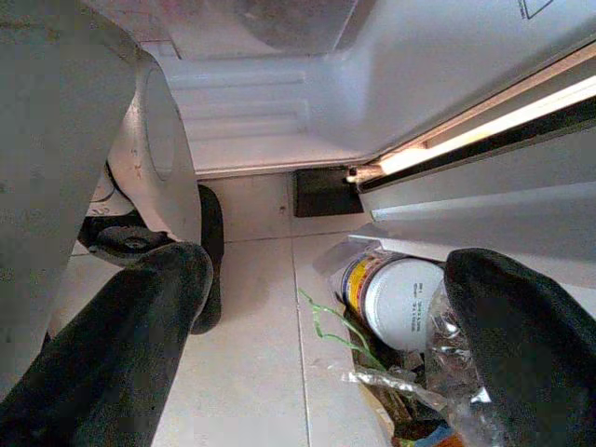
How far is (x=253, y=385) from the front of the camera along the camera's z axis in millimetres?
615

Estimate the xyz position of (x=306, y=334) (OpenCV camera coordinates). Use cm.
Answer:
(1.4, 19.4, 63.3)

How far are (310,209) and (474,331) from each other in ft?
1.967

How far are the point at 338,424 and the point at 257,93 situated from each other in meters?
0.545

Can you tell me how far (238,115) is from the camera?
1.871 feet

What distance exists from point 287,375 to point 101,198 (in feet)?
1.568

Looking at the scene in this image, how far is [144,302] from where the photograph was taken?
69 mm

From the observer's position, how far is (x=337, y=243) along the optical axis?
2.188 feet

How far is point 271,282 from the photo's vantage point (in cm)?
64.1

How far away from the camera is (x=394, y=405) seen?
1.814ft

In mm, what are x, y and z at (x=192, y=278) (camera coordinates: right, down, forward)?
(-25, 14, 91)

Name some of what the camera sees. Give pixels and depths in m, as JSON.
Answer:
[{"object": "white-lidded jar", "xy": [399, 299], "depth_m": 0.607}]

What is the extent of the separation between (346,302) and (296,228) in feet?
0.505

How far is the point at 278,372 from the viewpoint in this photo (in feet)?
2.038

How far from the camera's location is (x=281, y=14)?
0.452 meters

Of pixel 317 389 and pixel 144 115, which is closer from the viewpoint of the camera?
pixel 144 115

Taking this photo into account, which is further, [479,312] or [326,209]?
[326,209]

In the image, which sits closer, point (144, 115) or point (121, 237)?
point (144, 115)
